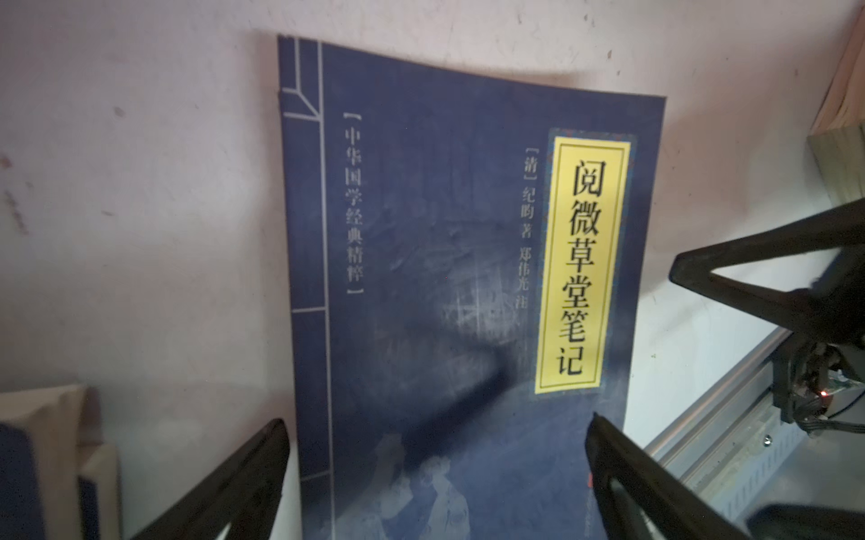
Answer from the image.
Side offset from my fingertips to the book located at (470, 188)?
right: 12 mm
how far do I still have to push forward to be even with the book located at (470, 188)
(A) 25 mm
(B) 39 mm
(B)
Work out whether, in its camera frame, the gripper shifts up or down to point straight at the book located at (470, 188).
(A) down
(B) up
(B)
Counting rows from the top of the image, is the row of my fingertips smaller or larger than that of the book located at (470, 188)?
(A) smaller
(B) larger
(B)
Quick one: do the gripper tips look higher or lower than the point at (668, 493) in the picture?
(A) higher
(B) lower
(A)
